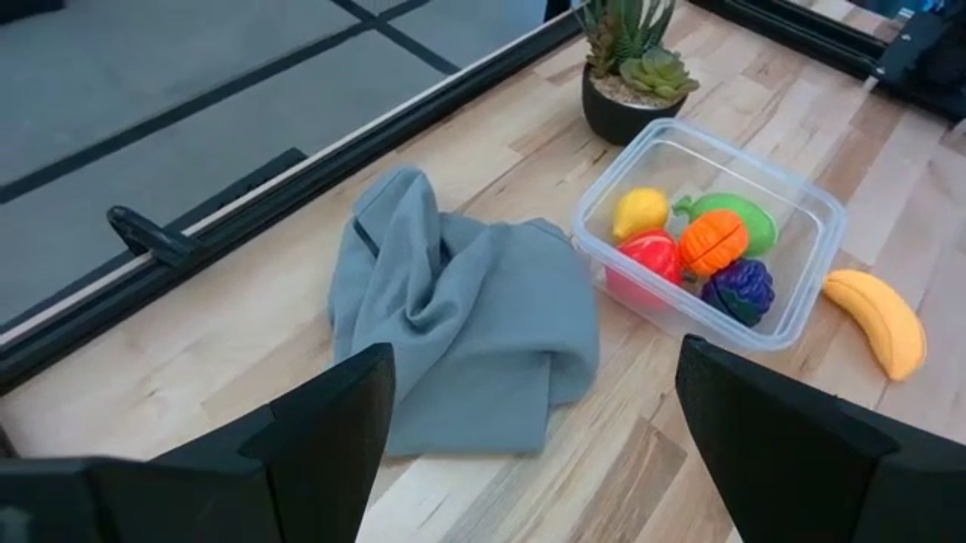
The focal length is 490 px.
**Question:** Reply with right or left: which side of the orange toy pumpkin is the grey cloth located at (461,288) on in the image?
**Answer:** left

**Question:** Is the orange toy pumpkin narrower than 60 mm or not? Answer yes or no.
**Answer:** yes

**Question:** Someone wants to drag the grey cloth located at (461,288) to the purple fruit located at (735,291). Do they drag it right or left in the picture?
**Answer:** right

